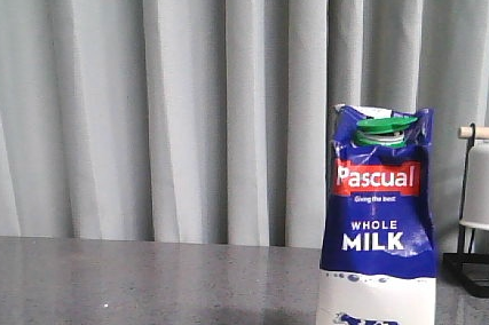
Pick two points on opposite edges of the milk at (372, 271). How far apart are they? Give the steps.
True span ≈ 6.6 cm
Edge pixels: (321, 269), (435, 275)
Span in pixels = √((435 - 321)² + (275 - 269)²) = 114 px
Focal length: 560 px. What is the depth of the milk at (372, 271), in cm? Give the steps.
Depth = focal length × true span / span in pixels = 560 × 6.6 / 114 = 32.4 cm
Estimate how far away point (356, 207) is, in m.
0.32
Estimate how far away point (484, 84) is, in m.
0.72
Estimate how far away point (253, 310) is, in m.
0.56
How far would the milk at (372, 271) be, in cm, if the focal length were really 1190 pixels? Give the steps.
Depth = focal length × true span / span in pixels = 1190 × 6.6 / 114 = 68.9 cm
